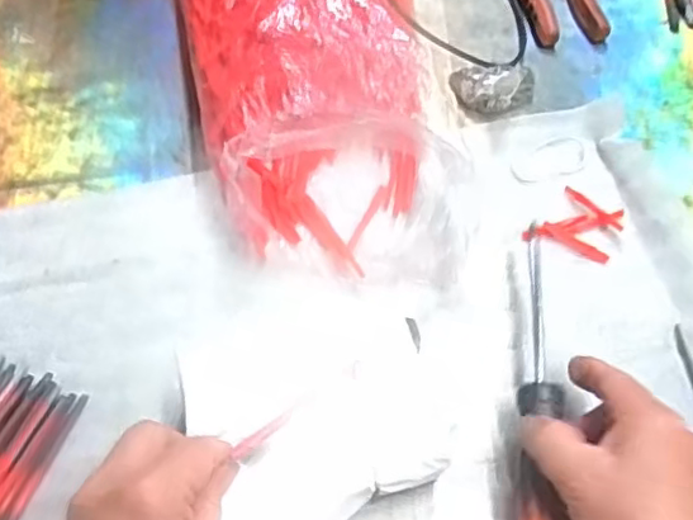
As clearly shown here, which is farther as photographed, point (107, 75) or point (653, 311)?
point (107, 75)

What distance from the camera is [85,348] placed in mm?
416

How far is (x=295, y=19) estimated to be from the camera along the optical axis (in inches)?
18.24

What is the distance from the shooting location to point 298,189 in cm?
47.1

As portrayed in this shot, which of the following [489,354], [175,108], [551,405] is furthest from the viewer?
[175,108]

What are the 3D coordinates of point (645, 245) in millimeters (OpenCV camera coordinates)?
(185, -9, 471)

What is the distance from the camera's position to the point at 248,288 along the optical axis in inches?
17.38

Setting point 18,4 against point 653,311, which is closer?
point 653,311

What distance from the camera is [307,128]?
16.46 inches

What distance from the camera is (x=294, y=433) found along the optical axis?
37.7 centimetres

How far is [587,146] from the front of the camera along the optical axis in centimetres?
50.8

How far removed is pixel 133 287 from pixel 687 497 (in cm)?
30.6

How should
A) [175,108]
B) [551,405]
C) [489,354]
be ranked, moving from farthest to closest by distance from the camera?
[175,108]
[489,354]
[551,405]

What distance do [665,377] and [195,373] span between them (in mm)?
266

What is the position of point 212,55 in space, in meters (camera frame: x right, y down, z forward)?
(-0.089, -0.135, 0.484)

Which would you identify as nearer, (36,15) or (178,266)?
(178,266)

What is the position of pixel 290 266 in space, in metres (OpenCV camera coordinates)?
(-0.034, 0.004, 0.446)

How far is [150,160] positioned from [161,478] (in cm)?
25.9

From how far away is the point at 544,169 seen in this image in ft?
1.629

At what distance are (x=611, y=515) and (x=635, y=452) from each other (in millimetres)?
29

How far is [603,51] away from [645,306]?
0.213m

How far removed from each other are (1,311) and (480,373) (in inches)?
11.09

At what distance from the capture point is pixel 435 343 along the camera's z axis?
0.436 meters
